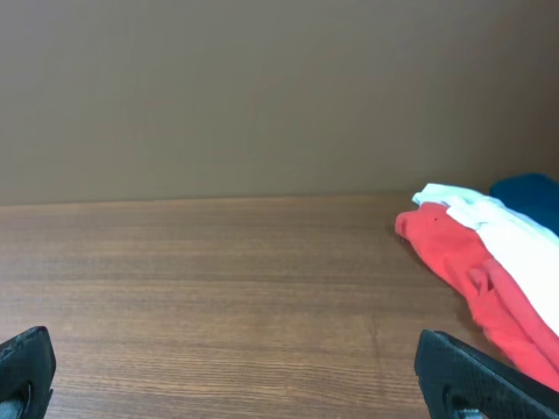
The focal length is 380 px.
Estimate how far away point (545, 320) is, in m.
0.294
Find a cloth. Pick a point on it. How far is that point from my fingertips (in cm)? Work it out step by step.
Where the fingertips would meet: pixel (242, 347), depth ≈ 9.5 cm
Cloth: pixel (447, 244), depth ≈ 41.5 cm
Forward = object depth − fingertip depth = 41.5 − 9.5 = 32.0 cm
Right of the fingertips ≈ 22.6 cm
Down from the fingertips ≈ 0.5 cm
Straight-line distance = √(forward² + right² + down²) = √(32.0² + 22.6² + 0.5²) = 39.2 cm
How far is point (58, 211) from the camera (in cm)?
65.4
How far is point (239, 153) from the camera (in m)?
0.601
